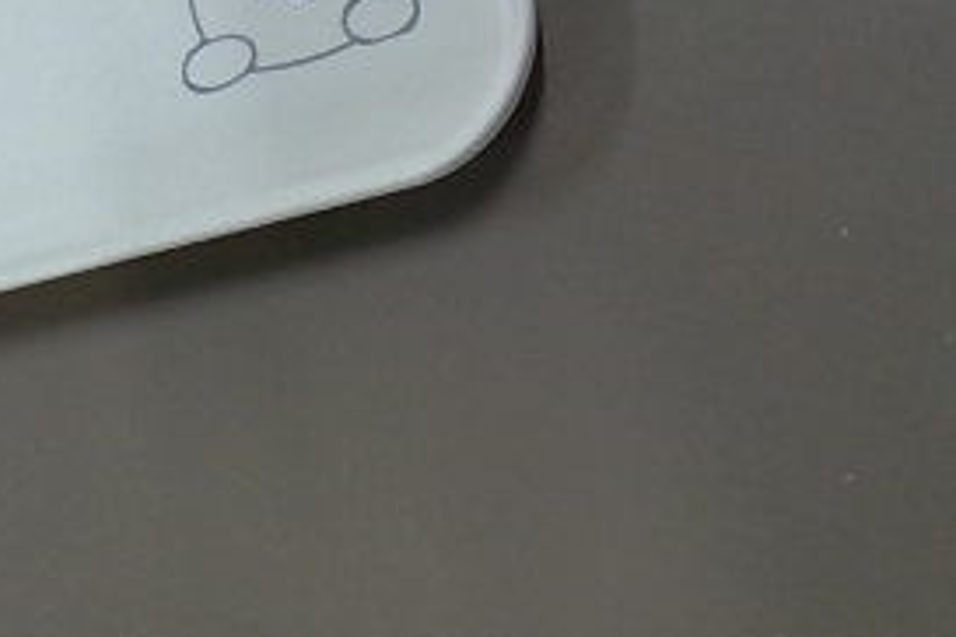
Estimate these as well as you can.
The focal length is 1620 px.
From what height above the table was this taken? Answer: 340 millimetres.
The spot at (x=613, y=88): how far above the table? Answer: 0 millimetres.
